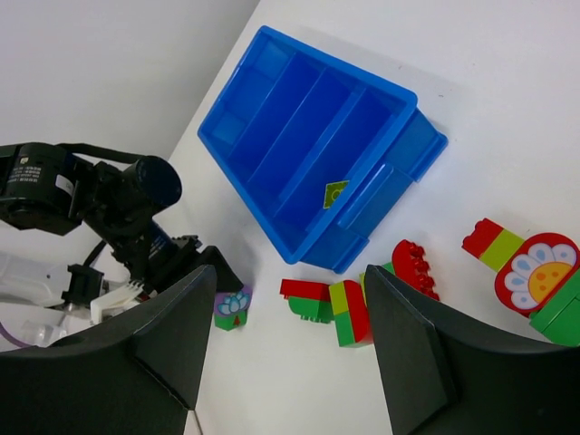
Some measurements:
quick one: does the yellow-green brick seen at (506, 244) move right or left to get to the blue tray seen at (301, 121)?
left
The blue tray seen at (301, 121) remains still. In the picture, must the yellow-green brick seen at (506, 244) travel down or up to get to it?
up
Benchmarked against the yellow-green brick seen at (506, 244), is the blue tray seen at (301, 121) farther or closer from the viewer's standpoint?
farther
